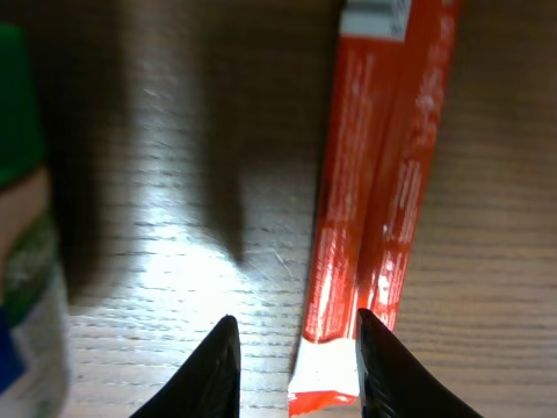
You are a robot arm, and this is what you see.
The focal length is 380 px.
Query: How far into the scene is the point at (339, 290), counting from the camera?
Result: about 0.108 m
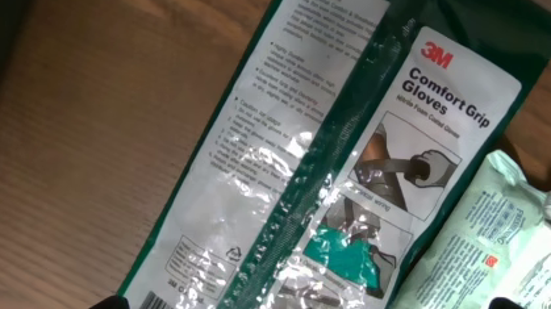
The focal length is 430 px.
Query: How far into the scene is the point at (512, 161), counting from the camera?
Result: about 0.211 m
